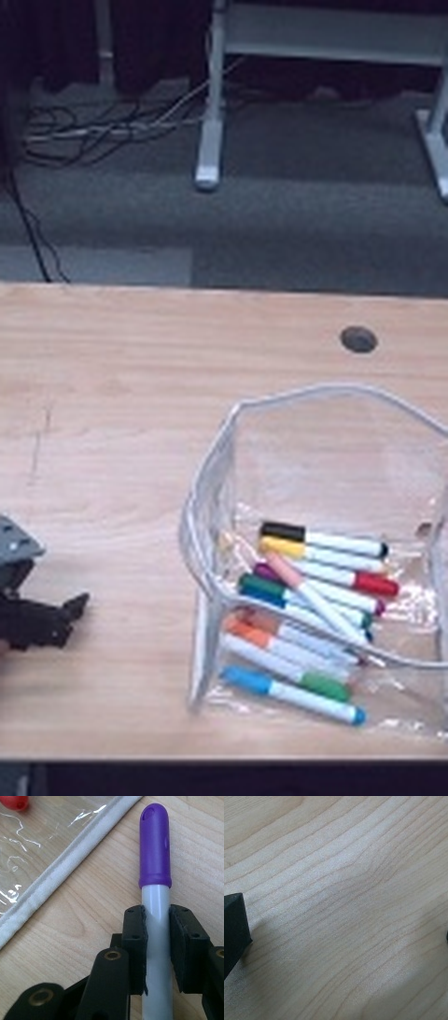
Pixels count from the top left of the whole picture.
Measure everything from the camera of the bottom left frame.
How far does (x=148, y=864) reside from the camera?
8.7cm

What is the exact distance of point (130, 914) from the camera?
8.5cm

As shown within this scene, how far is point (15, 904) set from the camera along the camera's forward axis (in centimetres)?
12.1

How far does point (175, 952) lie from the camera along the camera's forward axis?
0.254ft

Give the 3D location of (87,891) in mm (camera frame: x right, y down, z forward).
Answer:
(-14, -10, 121)

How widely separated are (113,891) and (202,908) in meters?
0.052

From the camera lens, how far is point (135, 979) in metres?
0.073

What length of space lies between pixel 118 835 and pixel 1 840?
0.074m

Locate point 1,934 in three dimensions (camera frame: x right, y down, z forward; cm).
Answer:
(-5.9, 1.4, 11.7)

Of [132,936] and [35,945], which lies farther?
[35,945]

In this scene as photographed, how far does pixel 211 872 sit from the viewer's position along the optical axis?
0.110m

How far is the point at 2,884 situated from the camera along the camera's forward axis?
5.13 inches

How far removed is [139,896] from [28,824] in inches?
3.29

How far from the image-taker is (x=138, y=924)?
0.252 ft

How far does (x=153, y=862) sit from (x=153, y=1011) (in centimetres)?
6.2

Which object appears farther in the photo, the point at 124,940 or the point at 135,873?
the point at 135,873

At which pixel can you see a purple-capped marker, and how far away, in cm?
[155,852], 8.7 cm

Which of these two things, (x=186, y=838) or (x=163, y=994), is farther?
(x=186, y=838)
